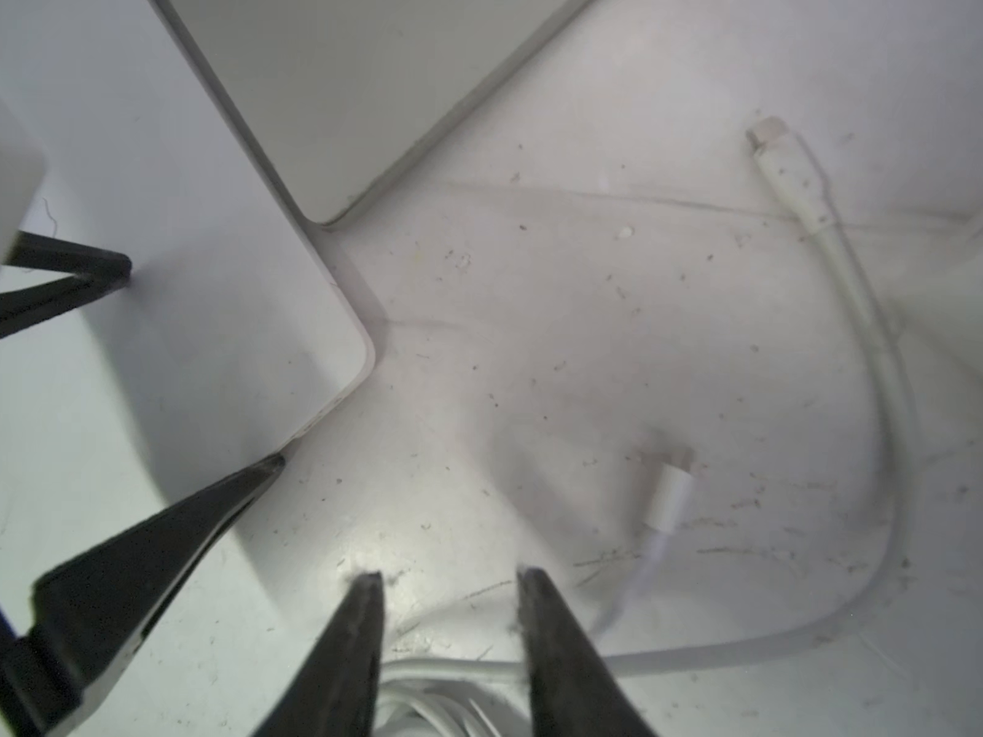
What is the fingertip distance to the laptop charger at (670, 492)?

approximately 2.9 in

